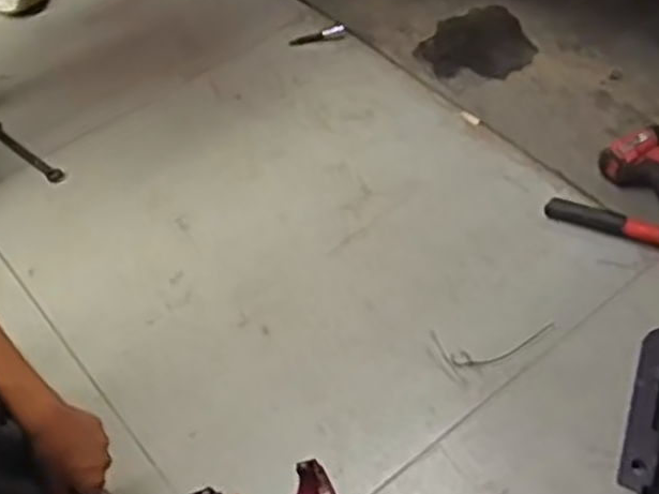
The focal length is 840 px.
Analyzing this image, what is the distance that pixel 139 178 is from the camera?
1403mm

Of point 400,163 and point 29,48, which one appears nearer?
point 400,163

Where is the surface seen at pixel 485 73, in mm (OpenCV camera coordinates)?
(280, -311, 1501)

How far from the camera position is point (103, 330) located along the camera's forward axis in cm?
120.3

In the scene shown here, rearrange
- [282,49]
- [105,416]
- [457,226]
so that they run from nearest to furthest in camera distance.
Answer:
[105,416] < [457,226] < [282,49]

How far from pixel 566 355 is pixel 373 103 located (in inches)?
22.75

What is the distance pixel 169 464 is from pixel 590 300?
2.008 ft

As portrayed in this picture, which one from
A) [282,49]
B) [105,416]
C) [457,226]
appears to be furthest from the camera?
[282,49]

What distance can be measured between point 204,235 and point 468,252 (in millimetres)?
410

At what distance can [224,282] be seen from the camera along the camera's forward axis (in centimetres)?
124.0

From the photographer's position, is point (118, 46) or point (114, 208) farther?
point (118, 46)

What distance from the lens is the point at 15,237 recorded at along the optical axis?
1.34 metres

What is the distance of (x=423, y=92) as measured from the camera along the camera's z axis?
148.1cm

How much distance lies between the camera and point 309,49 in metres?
1.59

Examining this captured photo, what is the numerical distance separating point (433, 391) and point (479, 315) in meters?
0.14

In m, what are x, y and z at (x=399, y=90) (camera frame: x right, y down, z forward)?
(0.124, -0.277, 1.492)

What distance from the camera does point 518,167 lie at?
1.34 m

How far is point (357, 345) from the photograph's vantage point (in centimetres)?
115.7

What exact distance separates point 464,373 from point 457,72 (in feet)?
2.06

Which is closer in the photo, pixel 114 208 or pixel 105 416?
pixel 105 416

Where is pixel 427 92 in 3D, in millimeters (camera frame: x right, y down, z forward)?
(172, -272, 1481)

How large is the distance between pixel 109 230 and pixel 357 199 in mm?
392

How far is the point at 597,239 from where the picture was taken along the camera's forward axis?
123.9 centimetres
